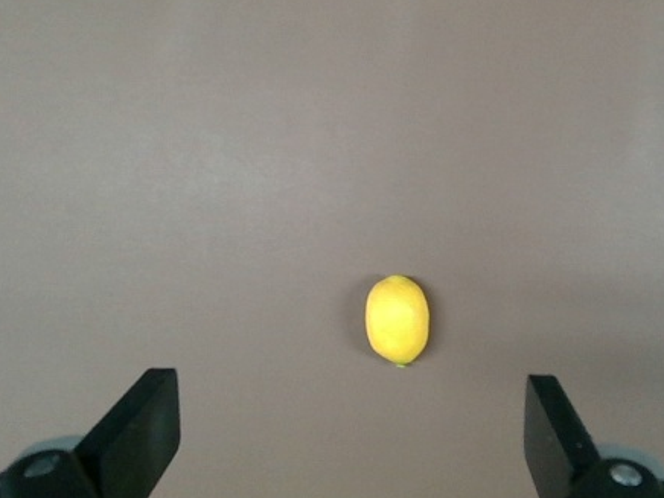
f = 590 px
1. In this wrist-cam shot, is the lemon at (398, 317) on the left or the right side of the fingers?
right
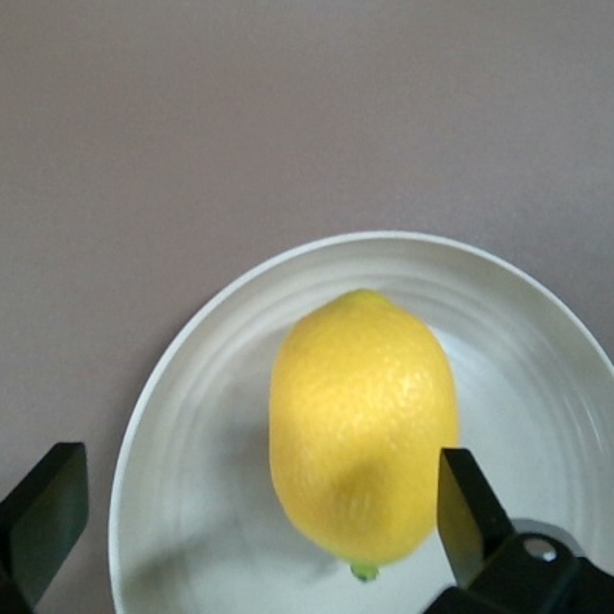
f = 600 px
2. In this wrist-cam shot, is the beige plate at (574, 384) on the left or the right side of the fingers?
right
